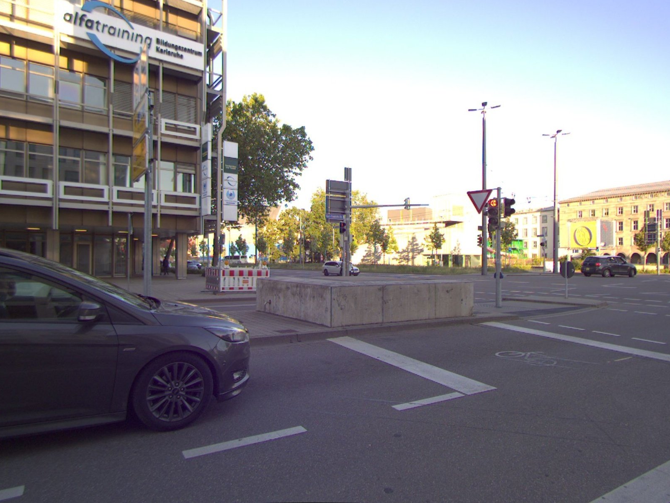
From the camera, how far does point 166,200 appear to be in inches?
922

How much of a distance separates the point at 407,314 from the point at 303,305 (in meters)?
2.17

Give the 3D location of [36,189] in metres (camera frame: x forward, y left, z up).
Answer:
(20.51, 15.35, 3.08)

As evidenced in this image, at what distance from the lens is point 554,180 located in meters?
45.3

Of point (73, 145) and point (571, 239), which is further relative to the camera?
point (571, 239)

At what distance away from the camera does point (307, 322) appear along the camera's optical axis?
7870 mm

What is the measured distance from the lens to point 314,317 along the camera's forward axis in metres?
7.98

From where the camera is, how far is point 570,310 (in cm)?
1128

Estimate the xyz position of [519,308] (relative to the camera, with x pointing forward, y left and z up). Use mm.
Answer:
(11375, -4948, -1483)

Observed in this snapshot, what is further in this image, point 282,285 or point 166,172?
point 166,172

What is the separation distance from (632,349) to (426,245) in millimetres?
68673

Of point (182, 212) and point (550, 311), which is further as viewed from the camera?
point (182, 212)

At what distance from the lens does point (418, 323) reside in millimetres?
8410

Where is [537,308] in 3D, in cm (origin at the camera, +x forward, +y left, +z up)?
(1142, -546, -149)

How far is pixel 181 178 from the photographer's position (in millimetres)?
27822

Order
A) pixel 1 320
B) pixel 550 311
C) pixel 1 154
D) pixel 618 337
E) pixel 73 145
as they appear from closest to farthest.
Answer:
pixel 1 320, pixel 618 337, pixel 550 311, pixel 73 145, pixel 1 154

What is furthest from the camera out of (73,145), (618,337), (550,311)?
(73,145)

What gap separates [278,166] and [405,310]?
27.8 metres

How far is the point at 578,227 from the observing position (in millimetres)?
74337

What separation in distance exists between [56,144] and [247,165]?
16.4 m

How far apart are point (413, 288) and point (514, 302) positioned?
5946mm

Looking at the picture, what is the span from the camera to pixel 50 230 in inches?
915

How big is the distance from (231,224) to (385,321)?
44.6m
